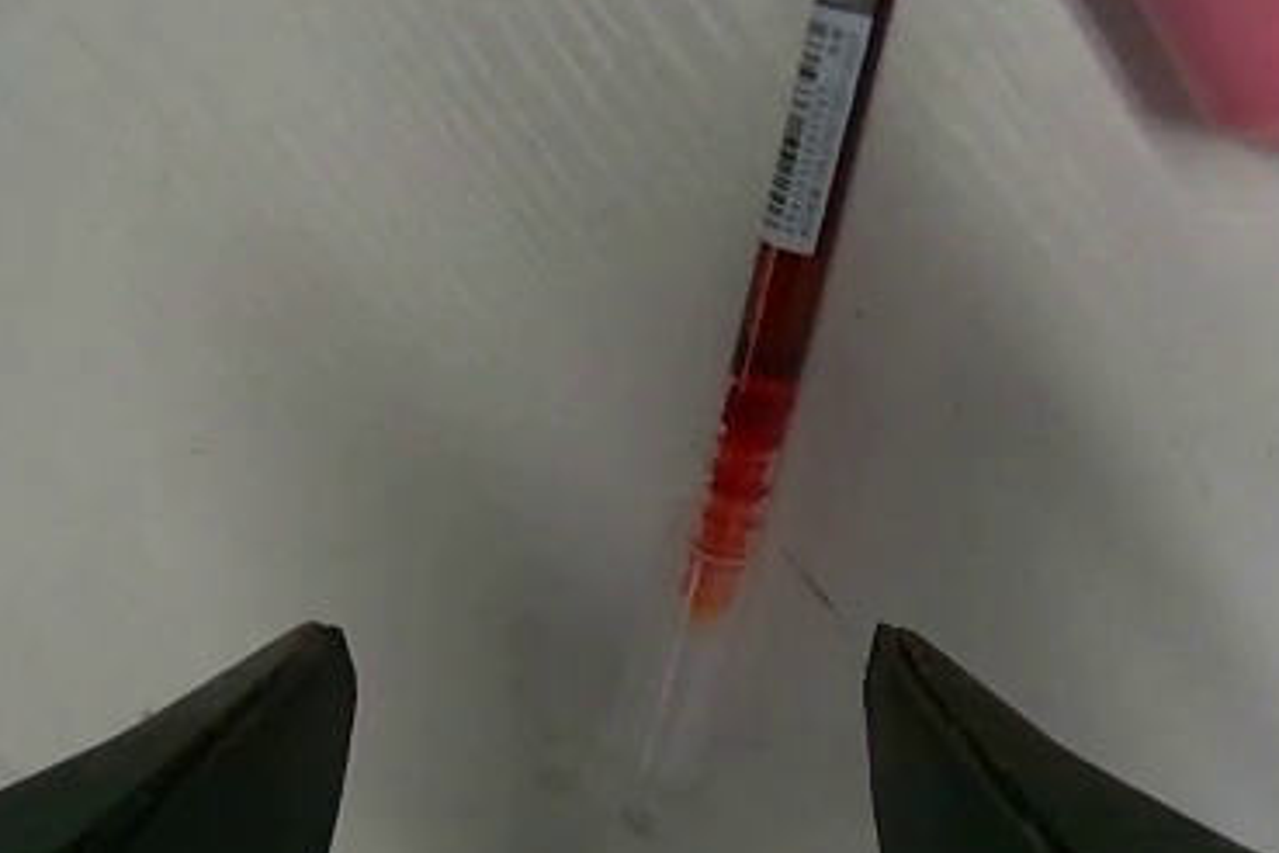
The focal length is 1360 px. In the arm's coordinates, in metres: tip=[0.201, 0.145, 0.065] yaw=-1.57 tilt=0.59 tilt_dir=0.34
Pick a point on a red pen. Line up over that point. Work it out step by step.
Red pen: at (795, 244)
Going straight down, the gripper lands at: (692, 517)
Error right in the picture ≈ 0.014 m
Error up in the picture ≈ 0.039 m
Picture right, in the arm's axes = (cos(yaw), sin(yaw)) = (cos(-1.57), sin(-1.57)) = (0.001, -1.000)
Picture up, in the arm's axes = (-sin(yaw), cos(yaw)) = (1.000, 0.001)
Move = error right · picture right + error up · picture up = 0.014 · (0.001, -1.000) + 0.039 · (1.000, 0.001) = (0.039, -0.014) m
Goal = tip + move = (0.201, 0.145) + (0.039, -0.014) = (0.240, 0.131) m
Distance to move = √(0.039² + (-0.014)²) = 0.041 m
Lined up already (within 0.02 m)? 0.041 ≥ 0.02, so no
